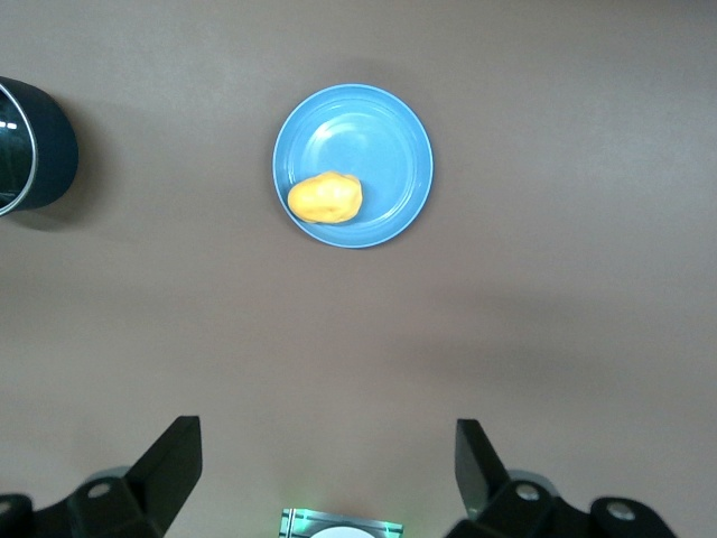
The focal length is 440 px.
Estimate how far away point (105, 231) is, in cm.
58.3
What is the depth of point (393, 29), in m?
0.524
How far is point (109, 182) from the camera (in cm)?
56.8
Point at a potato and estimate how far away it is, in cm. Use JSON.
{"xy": [325, 196], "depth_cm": 51.4}
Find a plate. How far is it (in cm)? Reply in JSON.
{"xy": [376, 141], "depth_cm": 55.0}
